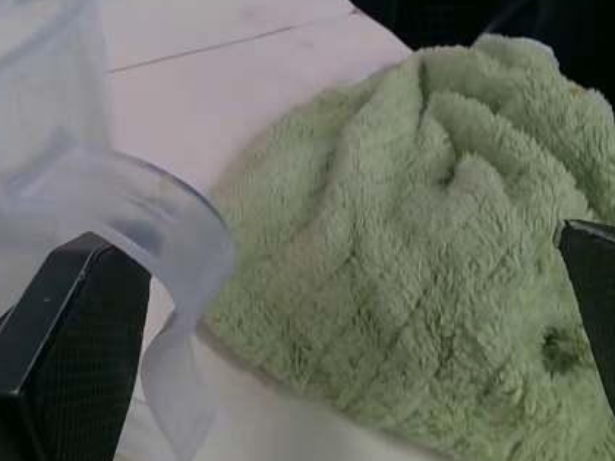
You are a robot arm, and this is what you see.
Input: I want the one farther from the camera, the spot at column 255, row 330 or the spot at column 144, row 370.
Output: The spot at column 255, row 330.
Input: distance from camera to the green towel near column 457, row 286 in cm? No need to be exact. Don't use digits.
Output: Fourteen centimetres.
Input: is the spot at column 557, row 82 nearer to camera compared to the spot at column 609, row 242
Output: No.
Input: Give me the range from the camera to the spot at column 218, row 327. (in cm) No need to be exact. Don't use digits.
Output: Sixteen centimetres.
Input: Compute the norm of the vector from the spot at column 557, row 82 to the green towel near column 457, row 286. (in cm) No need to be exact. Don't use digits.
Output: Eight centimetres.
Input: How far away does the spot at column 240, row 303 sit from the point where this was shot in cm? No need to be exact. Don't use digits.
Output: Sixteen centimetres.
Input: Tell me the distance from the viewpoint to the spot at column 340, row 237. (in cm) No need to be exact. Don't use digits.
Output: Sixteen centimetres.
